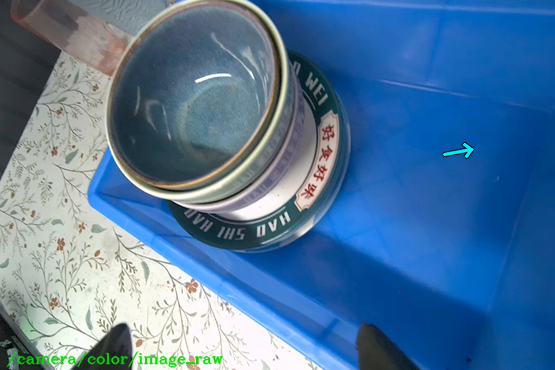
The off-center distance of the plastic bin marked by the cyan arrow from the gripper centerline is 195 millimeters right.
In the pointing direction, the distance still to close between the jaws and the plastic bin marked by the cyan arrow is 164 millimeters.
